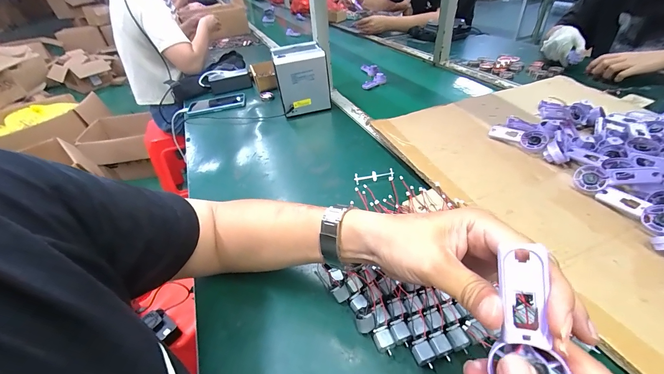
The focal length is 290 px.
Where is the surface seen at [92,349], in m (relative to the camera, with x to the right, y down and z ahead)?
(-0.152, 0.102, 0.184)

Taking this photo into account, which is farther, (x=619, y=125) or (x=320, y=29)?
(x=320, y=29)

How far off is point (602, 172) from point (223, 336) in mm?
574

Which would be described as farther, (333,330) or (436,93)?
(436,93)

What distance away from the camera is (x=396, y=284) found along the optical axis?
345 mm

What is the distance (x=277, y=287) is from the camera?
0.387 m

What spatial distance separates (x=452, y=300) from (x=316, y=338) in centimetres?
16.0

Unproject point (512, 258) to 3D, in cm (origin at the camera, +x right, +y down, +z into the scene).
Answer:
(10.3, 4.1, 16.7)

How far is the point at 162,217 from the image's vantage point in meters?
0.290

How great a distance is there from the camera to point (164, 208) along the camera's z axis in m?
0.298

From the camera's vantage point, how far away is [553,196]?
0.448 m

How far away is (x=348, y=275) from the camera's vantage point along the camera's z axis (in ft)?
1.163

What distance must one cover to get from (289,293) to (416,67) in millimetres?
983

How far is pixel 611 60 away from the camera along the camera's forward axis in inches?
32.00

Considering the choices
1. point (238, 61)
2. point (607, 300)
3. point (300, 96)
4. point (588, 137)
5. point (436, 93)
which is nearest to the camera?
point (607, 300)

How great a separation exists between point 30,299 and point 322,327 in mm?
256

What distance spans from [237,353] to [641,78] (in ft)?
3.892

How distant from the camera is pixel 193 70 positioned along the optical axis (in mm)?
1107

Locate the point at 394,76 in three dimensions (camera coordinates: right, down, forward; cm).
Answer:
(21.8, -38.3, 101.1)

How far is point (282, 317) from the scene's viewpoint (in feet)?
1.153

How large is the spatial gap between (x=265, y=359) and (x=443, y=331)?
0.193m

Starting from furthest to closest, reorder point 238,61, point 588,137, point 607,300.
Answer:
1. point 238,61
2. point 588,137
3. point 607,300

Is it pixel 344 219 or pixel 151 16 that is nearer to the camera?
pixel 344 219
